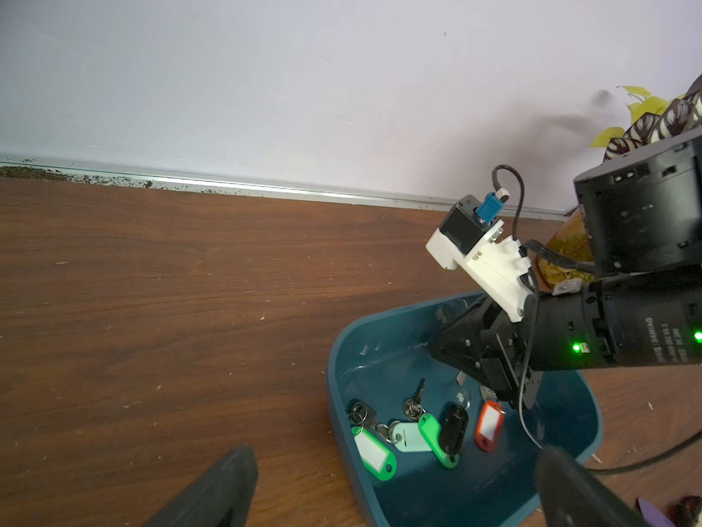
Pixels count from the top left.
<question>A person faces the camera. To push the green key tag at (376, 456) toward the red tag at (490, 420), which way should they slide it, their left or right?</question>
<answer>left</answer>
<question>To slide the red tag at (490, 420) away from the green key tag at (376, 456), which way should I push it, left or right, from the camera's view?</question>
<answer>right</answer>
